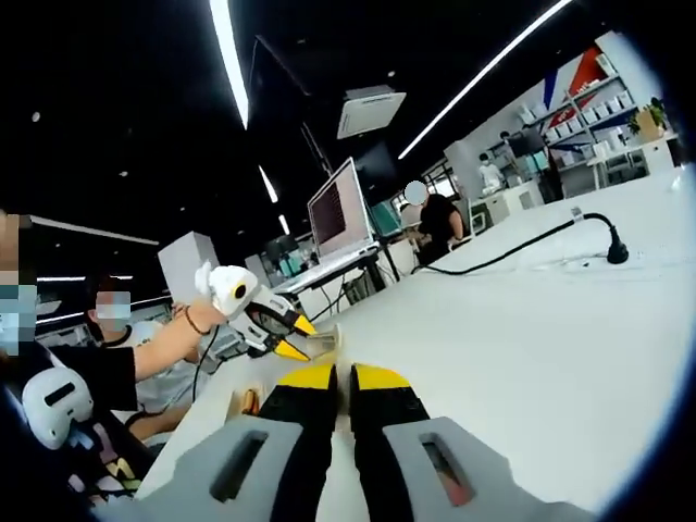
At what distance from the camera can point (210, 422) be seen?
21.5 centimetres

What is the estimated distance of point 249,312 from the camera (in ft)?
1.10

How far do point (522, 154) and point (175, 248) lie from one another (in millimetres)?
6611

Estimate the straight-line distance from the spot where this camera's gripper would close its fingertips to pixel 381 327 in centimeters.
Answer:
24.3

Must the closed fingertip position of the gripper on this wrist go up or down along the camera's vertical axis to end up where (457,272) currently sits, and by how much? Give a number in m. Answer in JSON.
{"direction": "up", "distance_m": 0.031}

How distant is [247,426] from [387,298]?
0.48 metres

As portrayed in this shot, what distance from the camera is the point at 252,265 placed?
17.287 feet

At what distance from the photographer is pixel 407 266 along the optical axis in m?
2.09

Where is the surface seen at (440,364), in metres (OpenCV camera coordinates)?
(0.093, 0.101, 0.192)

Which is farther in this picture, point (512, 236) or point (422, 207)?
point (422, 207)

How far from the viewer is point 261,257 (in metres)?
5.33

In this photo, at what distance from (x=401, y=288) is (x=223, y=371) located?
0.47m

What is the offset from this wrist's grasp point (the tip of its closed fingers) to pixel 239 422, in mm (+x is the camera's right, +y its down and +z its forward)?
(-43, -7, -77)

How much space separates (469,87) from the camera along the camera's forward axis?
8.397ft

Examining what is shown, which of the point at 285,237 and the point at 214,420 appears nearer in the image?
the point at 214,420

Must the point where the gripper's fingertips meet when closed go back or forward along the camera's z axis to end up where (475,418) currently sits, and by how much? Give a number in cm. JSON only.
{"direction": "back", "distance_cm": 1.9}

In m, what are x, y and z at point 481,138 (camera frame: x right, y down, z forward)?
(3.307, -2.964, 4.260)

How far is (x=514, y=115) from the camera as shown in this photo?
316.6 centimetres

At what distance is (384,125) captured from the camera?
3.22m

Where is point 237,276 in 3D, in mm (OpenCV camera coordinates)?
(-148, 22, 292)

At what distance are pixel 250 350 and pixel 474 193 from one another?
19.792 ft

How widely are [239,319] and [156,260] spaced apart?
18.014 ft

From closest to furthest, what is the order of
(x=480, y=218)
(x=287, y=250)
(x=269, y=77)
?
(x=269, y=77) < (x=480, y=218) < (x=287, y=250)

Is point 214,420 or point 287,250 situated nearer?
point 214,420

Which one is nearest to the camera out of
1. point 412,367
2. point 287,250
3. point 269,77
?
point 412,367

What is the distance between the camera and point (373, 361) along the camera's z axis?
0.854 feet

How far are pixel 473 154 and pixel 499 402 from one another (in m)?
6.13
